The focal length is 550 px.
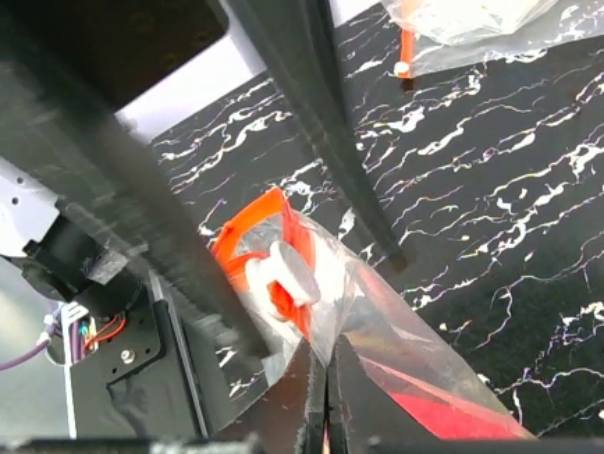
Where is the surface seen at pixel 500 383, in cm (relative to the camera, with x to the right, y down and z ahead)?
(15.2, 12.0, 40.0)

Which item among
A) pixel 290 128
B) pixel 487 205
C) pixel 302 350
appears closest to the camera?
pixel 302 350

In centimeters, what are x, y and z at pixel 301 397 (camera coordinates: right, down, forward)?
(0.0, 3.0, 9.4)

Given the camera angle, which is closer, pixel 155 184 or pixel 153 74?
pixel 155 184

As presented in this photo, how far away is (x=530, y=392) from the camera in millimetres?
387

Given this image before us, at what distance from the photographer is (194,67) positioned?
80.2 cm

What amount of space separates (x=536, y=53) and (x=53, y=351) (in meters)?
0.623

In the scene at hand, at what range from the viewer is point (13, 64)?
92 millimetres

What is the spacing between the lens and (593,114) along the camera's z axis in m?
0.515

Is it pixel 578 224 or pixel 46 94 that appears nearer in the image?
pixel 46 94

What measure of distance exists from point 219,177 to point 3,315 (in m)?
0.317

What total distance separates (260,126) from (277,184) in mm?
113

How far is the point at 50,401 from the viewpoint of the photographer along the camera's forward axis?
0.567 meters

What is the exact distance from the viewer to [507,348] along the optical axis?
0.414 m

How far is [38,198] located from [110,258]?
0.099 m

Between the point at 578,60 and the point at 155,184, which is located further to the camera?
the point at 578,60

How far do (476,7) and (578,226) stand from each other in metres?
0.317

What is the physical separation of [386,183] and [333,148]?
1.559 feet

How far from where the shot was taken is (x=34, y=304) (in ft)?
2.197

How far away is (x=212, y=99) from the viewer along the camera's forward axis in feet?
2.569

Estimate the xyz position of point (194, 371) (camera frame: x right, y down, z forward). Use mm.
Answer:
(-104, 139, 521)

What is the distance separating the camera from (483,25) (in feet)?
2.055

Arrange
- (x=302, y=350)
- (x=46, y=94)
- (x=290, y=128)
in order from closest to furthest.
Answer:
(x=46, y=94), (x=302, y=350), (x=290, y=128)
